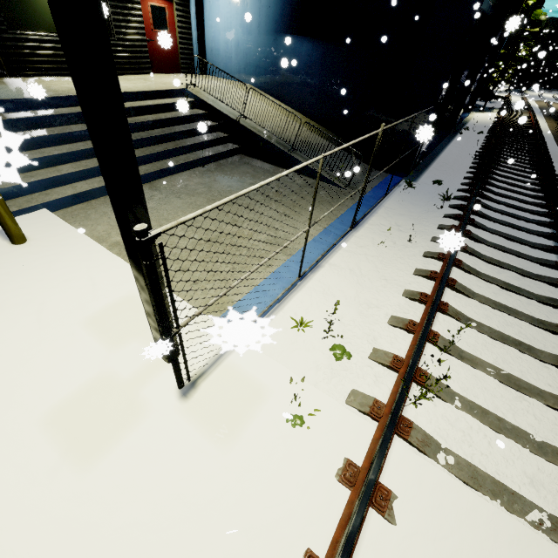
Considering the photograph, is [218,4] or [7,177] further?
[218,4]

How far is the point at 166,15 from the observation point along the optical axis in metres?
10.6

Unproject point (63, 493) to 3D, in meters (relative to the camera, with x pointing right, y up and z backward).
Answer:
(-1.79, -1.78, -2.31)

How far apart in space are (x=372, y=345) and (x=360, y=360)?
0.36 meters

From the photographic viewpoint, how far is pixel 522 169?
11172 millimetres

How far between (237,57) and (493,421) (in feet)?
46.9

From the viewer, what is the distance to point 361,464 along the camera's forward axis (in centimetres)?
270

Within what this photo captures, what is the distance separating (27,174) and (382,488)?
26.4 feet

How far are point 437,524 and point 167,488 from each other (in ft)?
7.71

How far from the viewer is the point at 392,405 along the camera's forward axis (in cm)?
310

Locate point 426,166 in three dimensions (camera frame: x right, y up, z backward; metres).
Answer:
(5.68, 4.31, -10.73)

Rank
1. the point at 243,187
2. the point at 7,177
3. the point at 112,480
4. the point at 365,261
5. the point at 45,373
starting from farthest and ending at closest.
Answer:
the point at 243,187, the point at 365,261, the point at 45,373, the point at 112,480, the point at 7,177

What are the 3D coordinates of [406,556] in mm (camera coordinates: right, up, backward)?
(1026, -2230, -2240)

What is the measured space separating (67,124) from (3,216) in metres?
3.97

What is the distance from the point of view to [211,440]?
2.73 m

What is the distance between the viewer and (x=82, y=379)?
304 cm

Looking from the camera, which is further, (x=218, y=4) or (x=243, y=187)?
(x=218, y=4)

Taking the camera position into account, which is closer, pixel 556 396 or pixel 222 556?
pixel 222 556

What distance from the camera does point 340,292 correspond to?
4.76 meters

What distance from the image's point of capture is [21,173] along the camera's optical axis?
5789 millimetres

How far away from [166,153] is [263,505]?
27.1 feet

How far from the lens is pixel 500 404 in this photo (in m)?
3.39

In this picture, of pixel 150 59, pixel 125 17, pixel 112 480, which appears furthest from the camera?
pixel 150 59
